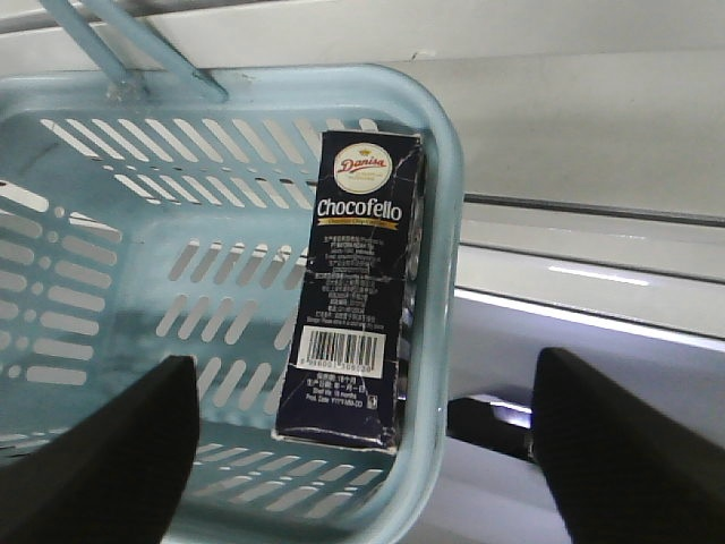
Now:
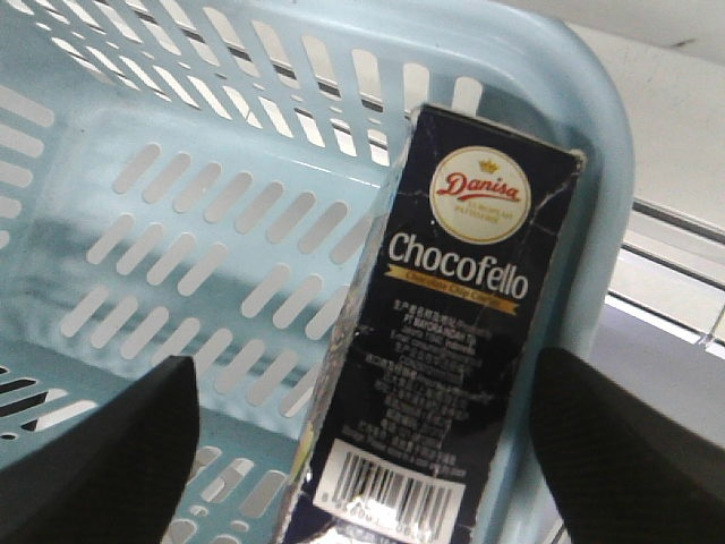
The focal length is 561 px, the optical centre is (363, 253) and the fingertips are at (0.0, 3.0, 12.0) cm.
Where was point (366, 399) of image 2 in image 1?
[318, 298]
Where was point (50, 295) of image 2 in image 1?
[133, 367]
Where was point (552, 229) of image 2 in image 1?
[409, 178]
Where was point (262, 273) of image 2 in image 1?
[285, 314]
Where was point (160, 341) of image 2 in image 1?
[218, 383]
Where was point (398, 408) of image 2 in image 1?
[336, 297]
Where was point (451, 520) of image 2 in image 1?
[380, 358]
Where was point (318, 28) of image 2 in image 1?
[269, 113]
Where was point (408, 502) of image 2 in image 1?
[350, 350]
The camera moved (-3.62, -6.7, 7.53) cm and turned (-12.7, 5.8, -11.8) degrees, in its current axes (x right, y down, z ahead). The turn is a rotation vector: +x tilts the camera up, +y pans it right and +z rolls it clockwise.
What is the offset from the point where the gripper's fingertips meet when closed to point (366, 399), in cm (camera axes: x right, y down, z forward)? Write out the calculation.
Same point in image 1: (318, 298)
Lens distortion: small
Corrected for the turn = (318, 298) rotated by (12.7, -5.8, 11.8) degrees = (264, 157)
Parallax in y = 157 - 399 = -242 px
Pixels from centre = 157 - 253 = -96 px
Depth = (focal length · move down - pixels from centre · move ahead) / parallax = (561 · (-6.7) - (-96) · 7.53) / (-242) = (-3758.7 - (-722.88)) / (-242) = -3035.82 / (-242) = 12.5 cm
Right of the camera = (x - centre x) · depth / focal length = (366 - 363) · 12.5 / 561 = 0.1 cm
Down from the camera = (y - centre y) · depth / focal length = (399 - 253) · 12.5 / 561 = 3.3 cm
Offset = (right, down, depth) - fingertips = (0.1, 3.3, 12.5) - (0.0, 3.0, 12.0) = (0.1, 0.3, 0.5) cm
Would closing now pinch that exact spot? yes
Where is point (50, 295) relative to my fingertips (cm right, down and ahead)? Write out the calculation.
Same point in image 1: (133, 367)
Lens distortion: small
Corrected for the turn = (133, 367) rotated by (12.7, -5.8, 11.8) degrees = (60, 187)
Parallax in y = 187 - 295 = -108 px
Pixels from centre = 187 - 253 = -66 px
Depth = (focal length · move down - pixels from centre · move ahead) / parallax = (561 · (-6.7) - (-66) · 7.53) / (-108) = (-3758.7 - (-496.98)) / (-108) = -3261.72 / (-108) = 30.2 cm
Right of the camera ≈ -16.7 cm
Down from the camera ≈ 2.2 cm
Offset = (right, down, depth) - fingertips = (-16.7, 2.2, 30.2) - (0.0, 3.0, 12.0) = (-16.7, -0.8, 18.2) cm
Would closing now pinch that exact spot? no
